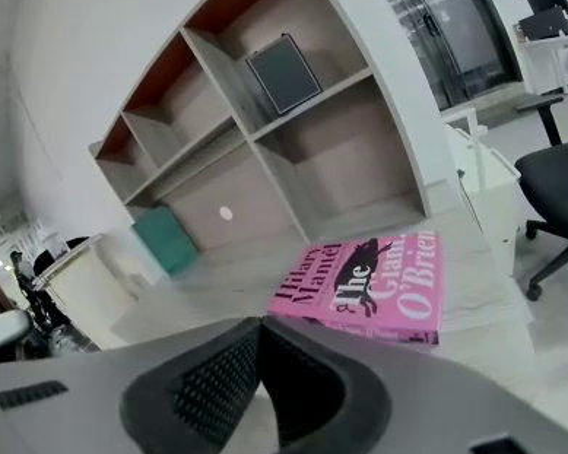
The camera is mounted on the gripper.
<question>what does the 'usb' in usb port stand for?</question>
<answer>universal serial bus</answer>
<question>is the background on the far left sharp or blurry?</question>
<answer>rather blurry</answer>
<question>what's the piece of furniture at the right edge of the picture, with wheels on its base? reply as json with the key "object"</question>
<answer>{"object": "office chair"}</answer>
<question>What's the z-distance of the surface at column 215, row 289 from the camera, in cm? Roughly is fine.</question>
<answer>The surface at column 215, row 289 sits about 54 centimeters away.</answer>
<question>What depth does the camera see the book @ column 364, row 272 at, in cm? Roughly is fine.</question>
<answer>About 31 centimeters from the camera.</answer>
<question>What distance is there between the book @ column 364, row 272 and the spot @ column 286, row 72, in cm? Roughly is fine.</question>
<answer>Close to 34 centimeters.</answer>
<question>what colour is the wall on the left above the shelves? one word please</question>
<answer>white</answer>
